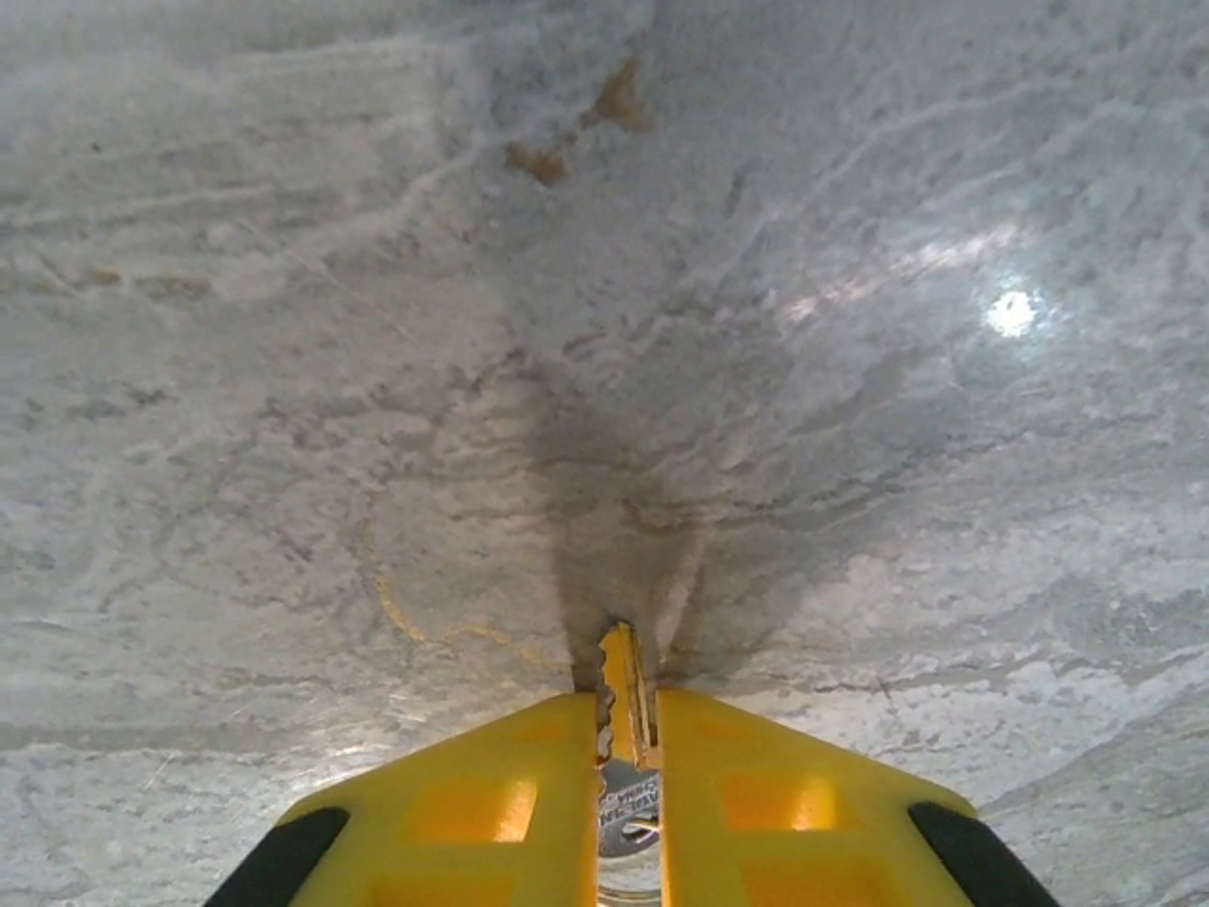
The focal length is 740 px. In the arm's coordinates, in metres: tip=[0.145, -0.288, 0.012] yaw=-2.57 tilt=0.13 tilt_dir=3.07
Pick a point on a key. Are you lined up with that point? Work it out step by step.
Key: pixel (620, 671)
Going straight down, the gripper lands at: (623, 728)
Gap right in the picture ≈ -0.001 m
Gap up in the picture ≈ 0.013 m
Picture right, in the arm's axes = (cos(yaw), sin(yaw)) = (cos(-2.57), sin(-2.57)) = (-0.841, -0.541)
Picture up, in the arm's axes = (-sin(yaw), cos(yaw)) = (0.541, -0.841)
Move = gap right * picture right + gap up * picture up = -0.001 * (-0.841, -0.541) + 0.013 * (0.541, -0.841) = (0.008, -0.010) m
New position = tip + move = (0.145, -0.288) + (0.008, -0.010) = (0.153, -0.298) m
Length of the move = sqrt(0.008^2 + (-0.010)^2) = 0.013 m
Lined up (within 0.02 m)? 0.013 < 0.02, so yes
